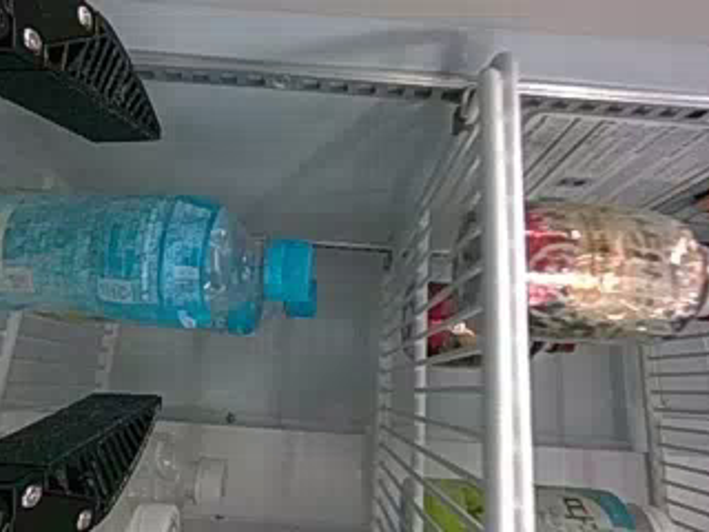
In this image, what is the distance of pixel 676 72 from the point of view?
0.225 metres

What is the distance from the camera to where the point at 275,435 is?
48.0 cm

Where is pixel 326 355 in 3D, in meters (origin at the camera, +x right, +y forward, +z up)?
(-0.030, 0.516, -0.096)

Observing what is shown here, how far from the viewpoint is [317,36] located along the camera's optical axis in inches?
8.35

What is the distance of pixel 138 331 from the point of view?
50.4 centimetres

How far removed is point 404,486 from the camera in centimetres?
33.8

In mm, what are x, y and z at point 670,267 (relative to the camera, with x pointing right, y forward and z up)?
(132, 207, 0)

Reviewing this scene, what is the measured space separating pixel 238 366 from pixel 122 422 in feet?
1.186

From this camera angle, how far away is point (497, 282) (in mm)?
171

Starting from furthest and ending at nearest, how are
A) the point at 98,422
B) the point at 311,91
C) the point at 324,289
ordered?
the point at 324,289 → the point at 311,91 → the point at 98,422

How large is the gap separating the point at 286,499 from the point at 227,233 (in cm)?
34.1

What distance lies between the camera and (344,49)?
8.66 inches

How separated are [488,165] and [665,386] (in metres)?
0.441

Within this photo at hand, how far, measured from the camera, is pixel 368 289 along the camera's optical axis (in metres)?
0.529

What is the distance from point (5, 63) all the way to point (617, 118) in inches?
10.68

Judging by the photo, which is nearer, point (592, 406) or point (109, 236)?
point (109, 236)

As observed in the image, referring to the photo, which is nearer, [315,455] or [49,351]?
[49,351]

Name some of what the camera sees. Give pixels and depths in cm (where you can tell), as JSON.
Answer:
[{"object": "wire shelf", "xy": [508, 386]}, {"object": "blue-capped bottle", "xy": [116, 262], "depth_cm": 20.8}, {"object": "red-capped bottle", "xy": [621, 269], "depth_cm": 20.5}]
